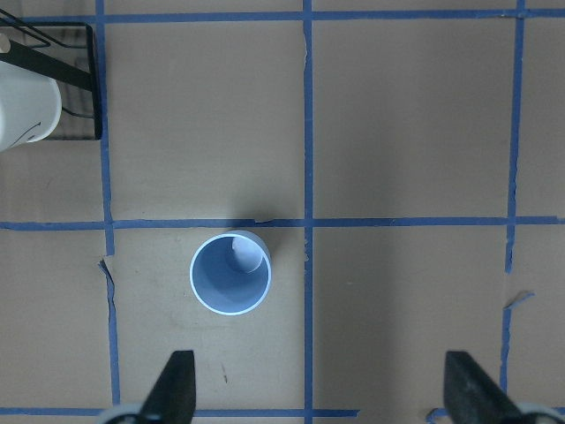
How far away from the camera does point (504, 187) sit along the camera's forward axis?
48.5 cm

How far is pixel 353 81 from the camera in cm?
47.7

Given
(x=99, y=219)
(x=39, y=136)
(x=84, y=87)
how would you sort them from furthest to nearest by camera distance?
(x=99, y=219) > (x=84, y=87) > (x=39, y=136)

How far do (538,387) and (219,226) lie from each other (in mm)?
442

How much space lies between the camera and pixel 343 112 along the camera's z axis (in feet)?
1.57

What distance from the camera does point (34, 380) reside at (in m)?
0.52

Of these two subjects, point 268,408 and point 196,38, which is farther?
point 268,408

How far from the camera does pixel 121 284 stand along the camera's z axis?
0.50 metres

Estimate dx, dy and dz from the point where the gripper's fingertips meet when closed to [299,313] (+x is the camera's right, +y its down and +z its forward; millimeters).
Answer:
(6, 65, 343)

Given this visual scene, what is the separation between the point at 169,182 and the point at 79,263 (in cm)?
15.0

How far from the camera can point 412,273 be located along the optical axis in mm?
496

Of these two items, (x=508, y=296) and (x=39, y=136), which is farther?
(x=508, y=296)

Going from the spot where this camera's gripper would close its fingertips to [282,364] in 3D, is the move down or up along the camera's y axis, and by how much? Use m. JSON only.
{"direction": "down", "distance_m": 0.130}

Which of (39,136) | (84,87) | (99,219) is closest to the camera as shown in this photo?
(39,136)

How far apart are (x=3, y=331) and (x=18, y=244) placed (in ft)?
0.37

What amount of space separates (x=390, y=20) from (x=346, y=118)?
4.78 inches

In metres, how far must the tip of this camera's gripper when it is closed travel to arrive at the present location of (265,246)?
0.30

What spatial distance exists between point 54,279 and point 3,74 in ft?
0.86

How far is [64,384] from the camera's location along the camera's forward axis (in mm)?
515

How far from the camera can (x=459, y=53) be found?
0.47 metres

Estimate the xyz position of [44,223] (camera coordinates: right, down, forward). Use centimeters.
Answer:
(-29.2, 1.3, 49.7)

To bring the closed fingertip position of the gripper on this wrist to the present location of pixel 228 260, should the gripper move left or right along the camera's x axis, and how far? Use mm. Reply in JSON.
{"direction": "left", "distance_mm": 81}

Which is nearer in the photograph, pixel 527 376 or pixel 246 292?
pixel 246 292

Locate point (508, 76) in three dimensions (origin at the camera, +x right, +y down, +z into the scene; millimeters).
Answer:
(259, -159, 474)

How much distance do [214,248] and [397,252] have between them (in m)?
0.22

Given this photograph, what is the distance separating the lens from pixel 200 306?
0.50 m

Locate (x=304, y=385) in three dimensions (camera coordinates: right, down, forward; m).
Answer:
(0.024, 0.214, 0.511)
